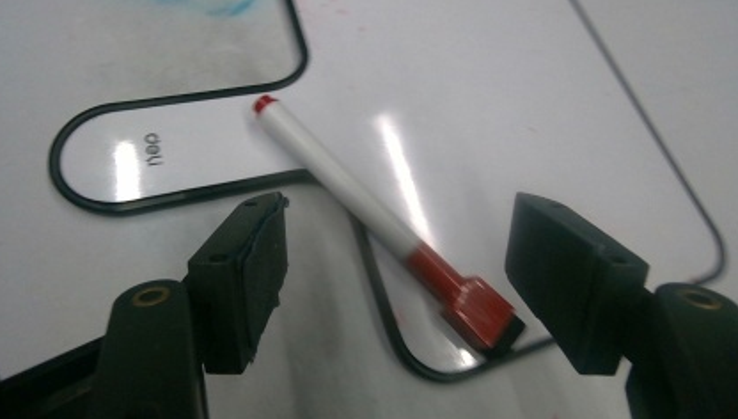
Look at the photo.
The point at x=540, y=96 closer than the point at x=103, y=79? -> no
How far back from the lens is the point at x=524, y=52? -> Approximately 18.5 cm.
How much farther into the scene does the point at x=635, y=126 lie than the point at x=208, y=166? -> Close to 5.1 cm.
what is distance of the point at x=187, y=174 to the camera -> 13.0 cm or so.
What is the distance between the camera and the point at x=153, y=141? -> The camera is 13.1 cm from the point at x=153, y=141.
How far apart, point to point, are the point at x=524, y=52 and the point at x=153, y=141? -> Straight line: 16.7 cm.
